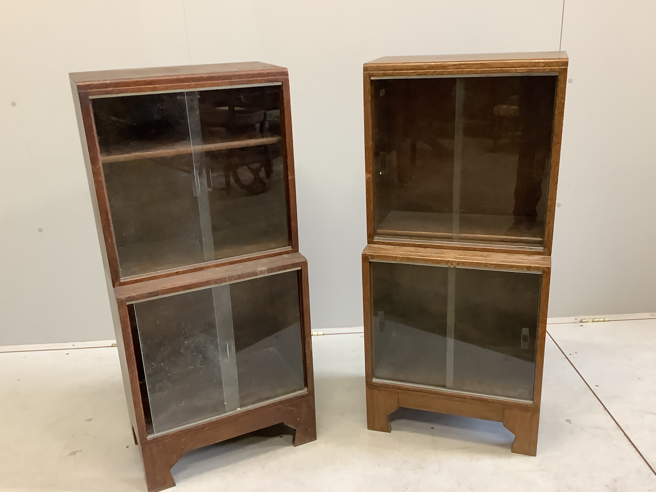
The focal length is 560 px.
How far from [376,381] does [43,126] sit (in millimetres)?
1760

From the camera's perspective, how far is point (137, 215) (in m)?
1.75

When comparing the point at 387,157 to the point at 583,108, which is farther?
the point at 583,108

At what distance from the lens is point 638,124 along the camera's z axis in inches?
96.5

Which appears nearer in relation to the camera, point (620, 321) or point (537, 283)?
point (537, 283)

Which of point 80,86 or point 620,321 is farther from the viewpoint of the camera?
point 620,321

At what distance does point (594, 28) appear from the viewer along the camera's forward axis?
230 centimetres

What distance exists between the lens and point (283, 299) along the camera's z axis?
194 centimetres

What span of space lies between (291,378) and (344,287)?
2.56 feet

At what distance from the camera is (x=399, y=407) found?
2.16m

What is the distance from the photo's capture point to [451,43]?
7.62 feet

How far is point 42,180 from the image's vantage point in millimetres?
2473

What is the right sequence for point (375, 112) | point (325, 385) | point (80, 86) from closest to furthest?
point (80, 86)
point (375, 112)
point (325, 385)

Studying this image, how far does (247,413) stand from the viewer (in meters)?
1.91

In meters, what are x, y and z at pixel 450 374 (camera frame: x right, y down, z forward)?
(0.43, 0.45, 1.95)

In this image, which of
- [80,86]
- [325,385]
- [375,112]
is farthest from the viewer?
[325,385]

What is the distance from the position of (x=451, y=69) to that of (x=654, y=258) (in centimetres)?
164

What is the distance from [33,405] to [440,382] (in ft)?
5.35

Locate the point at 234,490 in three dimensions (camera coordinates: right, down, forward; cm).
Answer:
(-30, 78, 178)

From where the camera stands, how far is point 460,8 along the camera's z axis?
2.27m

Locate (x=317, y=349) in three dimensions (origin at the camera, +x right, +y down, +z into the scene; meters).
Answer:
(-0.05, 0.49, 2.62)

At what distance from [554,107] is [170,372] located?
1466 millimetres

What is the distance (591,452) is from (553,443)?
0.39 feet
